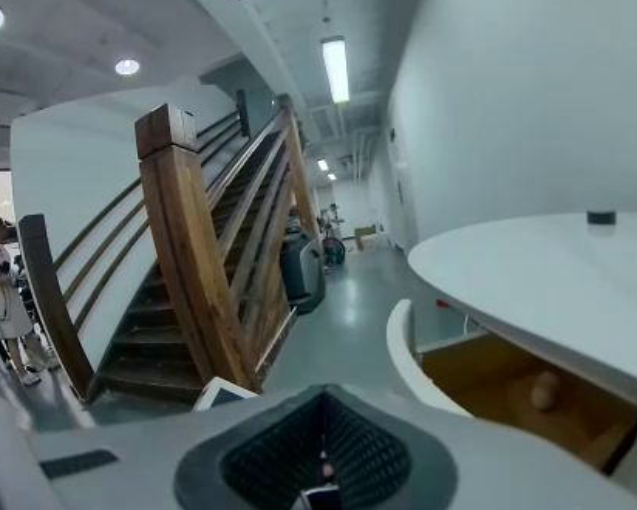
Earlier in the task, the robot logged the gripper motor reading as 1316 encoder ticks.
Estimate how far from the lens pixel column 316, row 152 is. approx. 4.60 m
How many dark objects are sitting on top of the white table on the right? There is one dark object on the table.
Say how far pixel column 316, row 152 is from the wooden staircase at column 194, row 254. approx. 4.45 m
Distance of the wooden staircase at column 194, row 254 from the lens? approx. 0.69 m
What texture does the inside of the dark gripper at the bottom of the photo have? It has a ridged, grid-like texture.
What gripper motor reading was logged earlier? The logged reading was 1316 encoder ticks.
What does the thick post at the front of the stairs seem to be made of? Brown wood.
